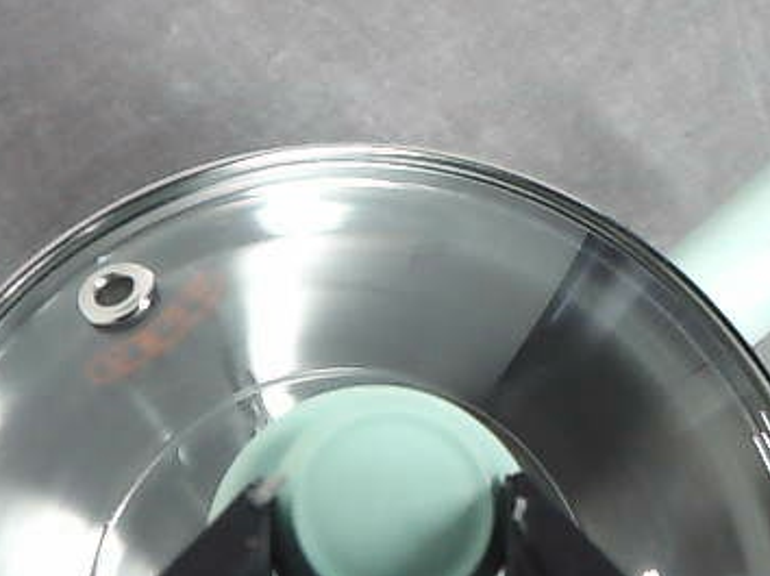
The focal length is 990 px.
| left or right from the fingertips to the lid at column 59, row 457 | left |
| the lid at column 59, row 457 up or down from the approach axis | down |
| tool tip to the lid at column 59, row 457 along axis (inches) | 2.0 |
